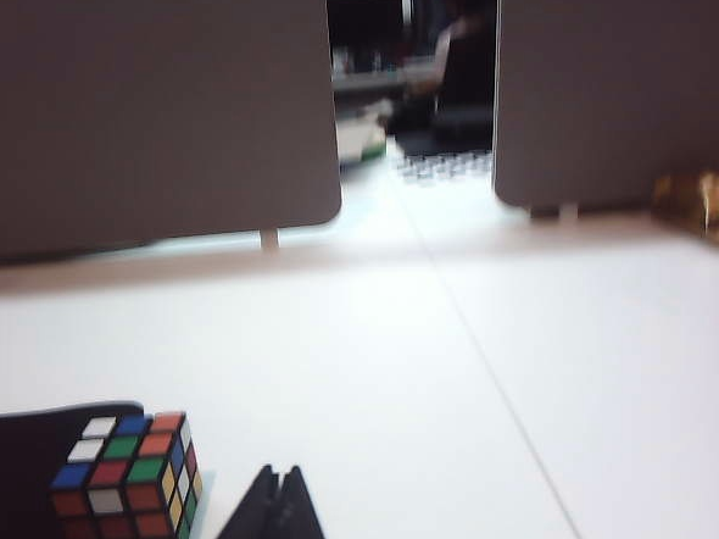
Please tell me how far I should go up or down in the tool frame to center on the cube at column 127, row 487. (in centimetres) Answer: 15 centimetres down.
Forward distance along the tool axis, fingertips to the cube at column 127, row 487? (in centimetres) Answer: 12 centimetres.
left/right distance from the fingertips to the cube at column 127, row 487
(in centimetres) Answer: 10 centimetres to the left.
